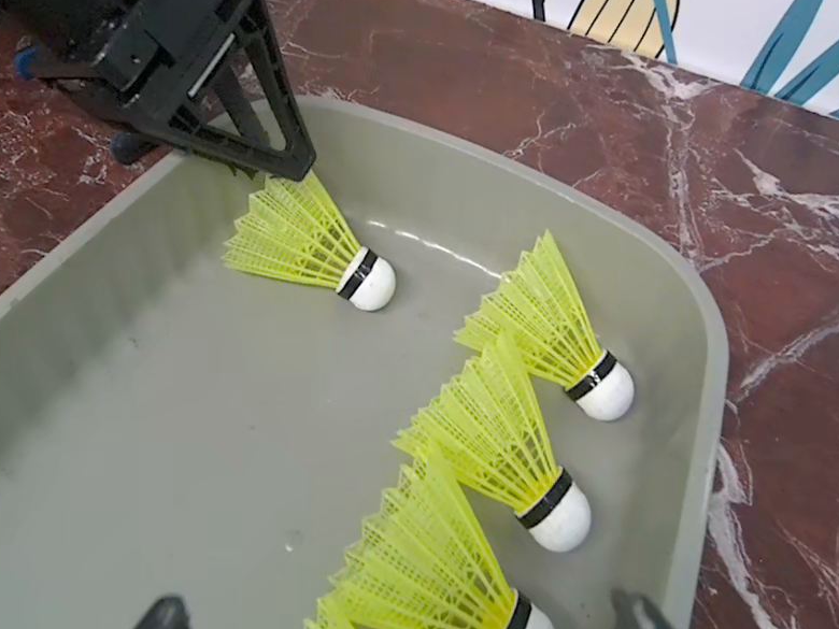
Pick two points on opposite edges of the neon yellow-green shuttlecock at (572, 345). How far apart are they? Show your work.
Real size ~ 7.6 cm
Edge pixels: (500, 284), (634, 397)
Size in pixels = sqrt((634 - 500)**2 + (397 - 284)**2) = 175 px
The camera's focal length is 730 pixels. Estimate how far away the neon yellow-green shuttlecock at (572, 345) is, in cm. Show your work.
Distance from the camera = focal length * real size / size in pixels = 730 * 7.6 / 175 = 31.7 cm
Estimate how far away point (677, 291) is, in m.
0.318
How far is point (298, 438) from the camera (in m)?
0.314
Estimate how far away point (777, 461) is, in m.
0.331
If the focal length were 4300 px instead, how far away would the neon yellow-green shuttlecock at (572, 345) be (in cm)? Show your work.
Distance from the camera = focal length * real size / size in pixels = 4300 * 7.6 / 175 = 186.7 cm
